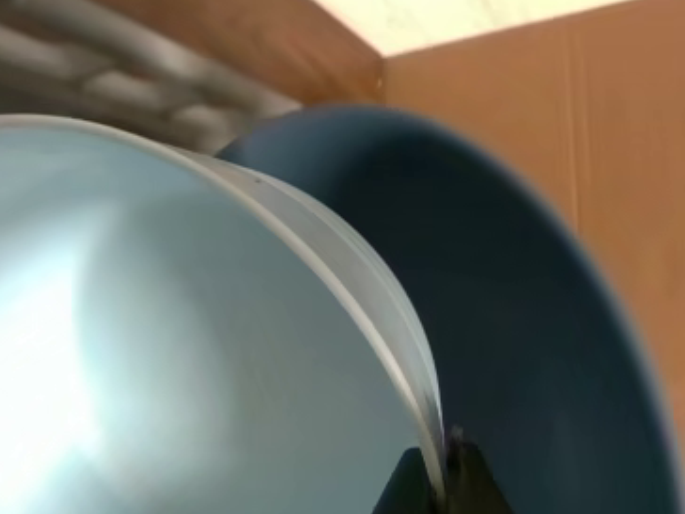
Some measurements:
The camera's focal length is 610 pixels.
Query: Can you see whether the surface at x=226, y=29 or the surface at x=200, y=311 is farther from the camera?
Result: the surface at x=226, y=29
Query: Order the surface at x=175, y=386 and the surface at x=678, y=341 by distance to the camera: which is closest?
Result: the surface at x=175, y=386
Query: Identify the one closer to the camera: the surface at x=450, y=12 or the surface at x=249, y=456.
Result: the surface at x=249, y=456
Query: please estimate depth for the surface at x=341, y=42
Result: 524 mm
